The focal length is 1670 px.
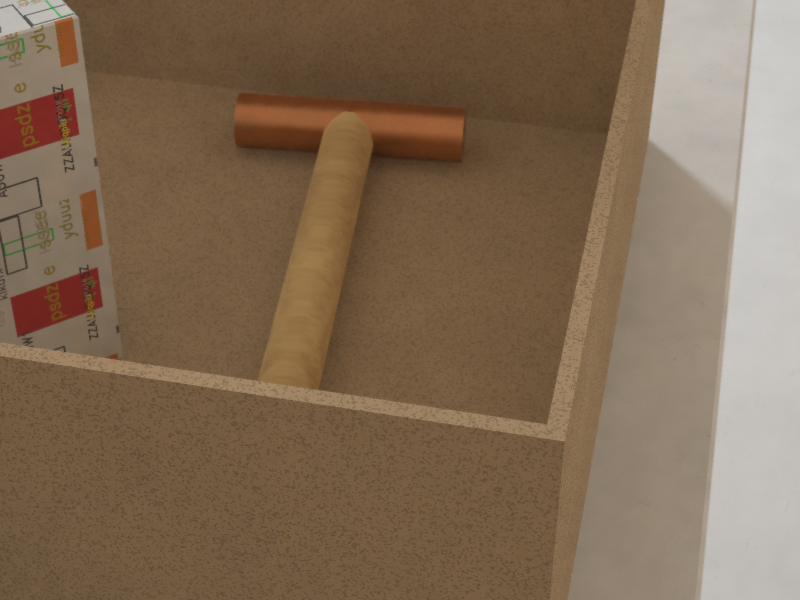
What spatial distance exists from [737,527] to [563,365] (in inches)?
43.85

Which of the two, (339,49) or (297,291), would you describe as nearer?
(297,291)

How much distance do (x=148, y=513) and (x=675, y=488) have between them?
0.248 metres

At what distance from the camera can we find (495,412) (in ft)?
2.215

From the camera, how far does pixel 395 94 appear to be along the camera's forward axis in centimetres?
84.3

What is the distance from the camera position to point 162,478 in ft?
1.524

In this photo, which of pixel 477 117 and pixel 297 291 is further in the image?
pixel 477 117

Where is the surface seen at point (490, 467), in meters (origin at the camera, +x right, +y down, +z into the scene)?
(0.024, 0.044, 0.435)

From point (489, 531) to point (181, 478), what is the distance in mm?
86

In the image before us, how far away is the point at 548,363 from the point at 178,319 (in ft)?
0.524

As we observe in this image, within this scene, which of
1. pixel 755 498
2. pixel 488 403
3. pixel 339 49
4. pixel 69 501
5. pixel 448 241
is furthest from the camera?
pixel 755 498

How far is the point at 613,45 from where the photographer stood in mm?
800

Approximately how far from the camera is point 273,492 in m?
0.459

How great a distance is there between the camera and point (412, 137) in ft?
2.611

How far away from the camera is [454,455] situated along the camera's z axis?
17.12 inches

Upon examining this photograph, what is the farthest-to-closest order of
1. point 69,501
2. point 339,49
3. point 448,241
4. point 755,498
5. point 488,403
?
point 755,498, point 339,49, point 448,241, point 488,403, point 69,501

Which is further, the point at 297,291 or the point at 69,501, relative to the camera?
the point at 297,291

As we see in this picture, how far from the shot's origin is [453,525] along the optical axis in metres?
0.452

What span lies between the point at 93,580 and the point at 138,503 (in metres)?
0.041

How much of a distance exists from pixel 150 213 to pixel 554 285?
0.628 feet

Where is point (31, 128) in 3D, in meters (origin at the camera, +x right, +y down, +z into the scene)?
(-0.135, -0.063, 0.611)

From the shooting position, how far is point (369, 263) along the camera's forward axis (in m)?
0.750

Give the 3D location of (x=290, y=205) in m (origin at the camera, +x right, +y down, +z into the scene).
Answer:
(-0.051, -0.044, 0.784)
